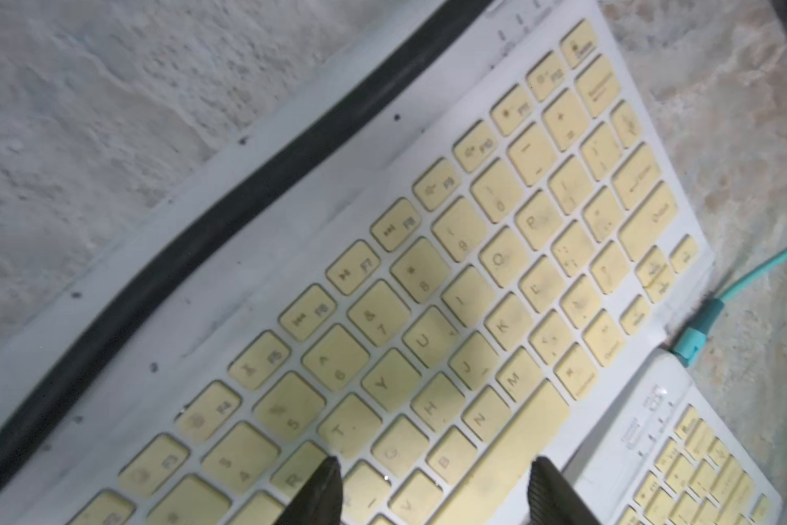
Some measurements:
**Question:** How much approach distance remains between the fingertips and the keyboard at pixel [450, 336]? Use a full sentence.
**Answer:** Along the tool axis, the keyboard at pixel [450, 336] sits beyond the tool tip by 0.033 meters.

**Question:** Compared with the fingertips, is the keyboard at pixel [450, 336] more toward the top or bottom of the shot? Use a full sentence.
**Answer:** The keyboard at pixel [450, 336] is closer to the top edge than the fingertips.

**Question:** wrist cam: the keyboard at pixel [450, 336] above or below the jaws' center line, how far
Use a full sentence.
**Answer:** In the wrist view, the vertical jog that puts the tool tip in line with the keyboard at pixel [450, 336] is 0.016 meters up.

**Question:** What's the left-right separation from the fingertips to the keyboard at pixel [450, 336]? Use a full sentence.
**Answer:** The left/right displacement of the keyboard at pixel [450, 336] relative to the tool tip is 0.005 meters right.

